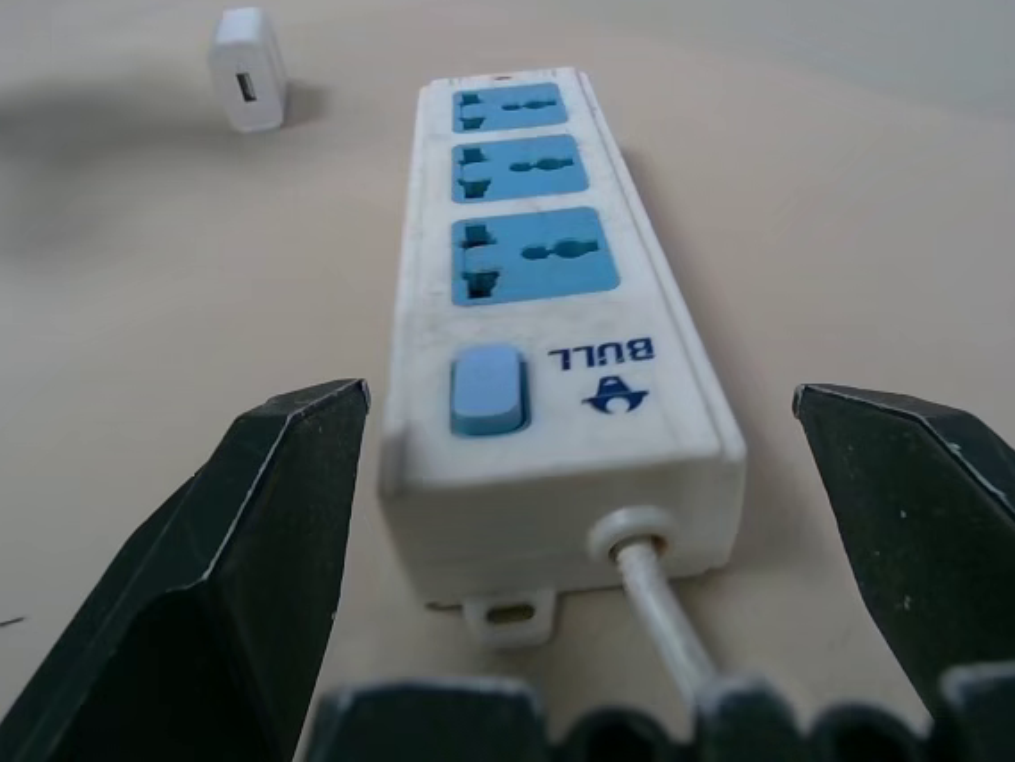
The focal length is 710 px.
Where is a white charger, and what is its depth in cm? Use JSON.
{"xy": [248, 66], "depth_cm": 27.9}
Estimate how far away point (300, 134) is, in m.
0.294
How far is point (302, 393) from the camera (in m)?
0.092
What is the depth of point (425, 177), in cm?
18.1
